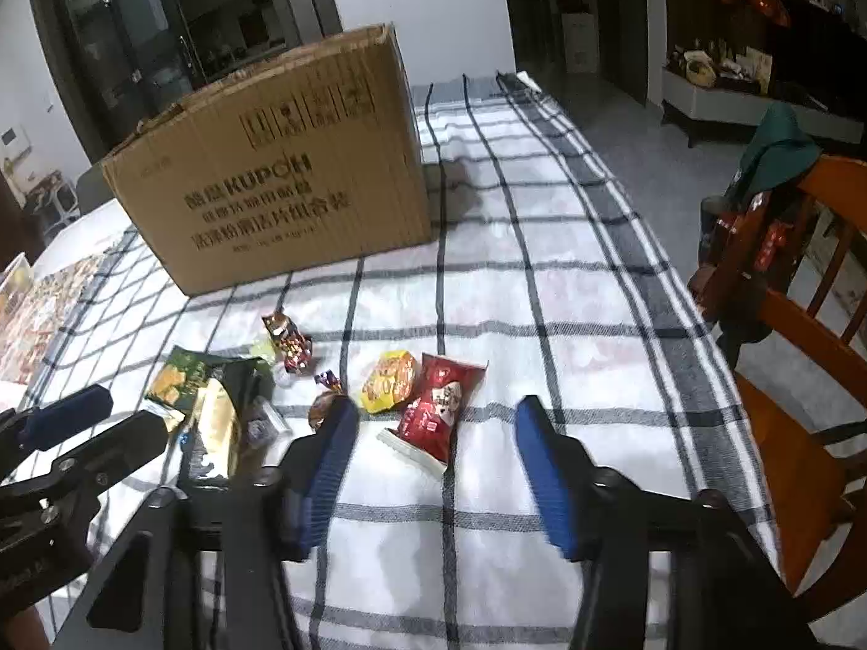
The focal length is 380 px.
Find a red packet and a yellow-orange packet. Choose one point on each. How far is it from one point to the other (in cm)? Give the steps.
Red packet: at (436, 406), depth ≈ 17.1 cm
Yellow-orange packet: at (389, 381), depth ≈ 18.1 cm
Gap in the image plane ≈ 2.4 cm
Depth gap = 18.1 - 17.1 = 1.0 cm
Total distance = √(gap in the image plane² + depth gap²) = √(2.4² + 1.0²) = 2.6 cm
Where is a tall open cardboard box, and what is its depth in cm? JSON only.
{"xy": [282, 183], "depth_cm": 22.9}
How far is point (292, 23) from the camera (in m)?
1.240
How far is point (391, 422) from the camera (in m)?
0.188
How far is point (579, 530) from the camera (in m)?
0.061
